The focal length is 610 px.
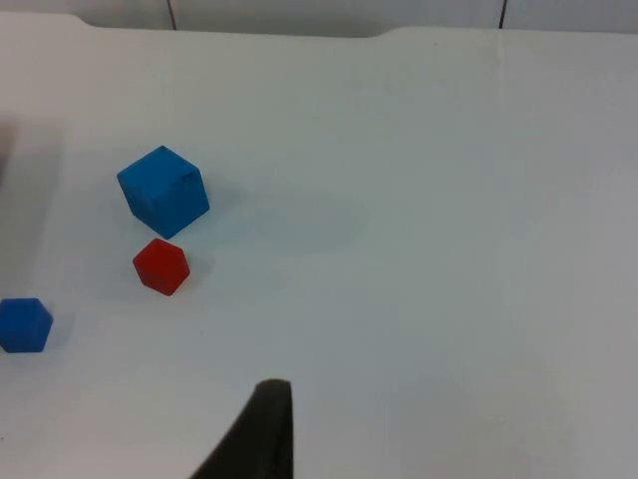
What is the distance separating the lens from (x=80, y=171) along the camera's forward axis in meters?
0.585

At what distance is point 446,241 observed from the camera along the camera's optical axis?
508 mm

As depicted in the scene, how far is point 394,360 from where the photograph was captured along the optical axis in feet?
1.436

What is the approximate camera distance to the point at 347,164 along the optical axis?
57.6 centimetres

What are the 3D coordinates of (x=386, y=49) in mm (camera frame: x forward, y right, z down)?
(697, 78, -237)

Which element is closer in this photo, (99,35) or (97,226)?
(97,226)

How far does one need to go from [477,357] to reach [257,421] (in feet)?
1.202

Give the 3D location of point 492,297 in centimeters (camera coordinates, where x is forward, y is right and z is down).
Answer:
(46.9, 13.5, 3.2)

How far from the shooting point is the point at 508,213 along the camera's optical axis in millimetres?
526

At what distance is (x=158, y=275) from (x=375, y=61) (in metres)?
0.369

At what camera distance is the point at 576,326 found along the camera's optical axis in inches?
17.70

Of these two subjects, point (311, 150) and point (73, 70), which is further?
point (73, 70)

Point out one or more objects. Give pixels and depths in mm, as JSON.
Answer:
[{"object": "large blue block", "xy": [162, 191], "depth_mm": 489}]

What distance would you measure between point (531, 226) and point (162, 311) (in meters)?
0.312

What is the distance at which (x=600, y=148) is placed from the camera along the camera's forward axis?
22.63 inches

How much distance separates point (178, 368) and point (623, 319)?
0.327 metres

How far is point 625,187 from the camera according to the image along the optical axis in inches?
21.28

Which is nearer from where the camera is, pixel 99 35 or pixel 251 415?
pixel 251 415
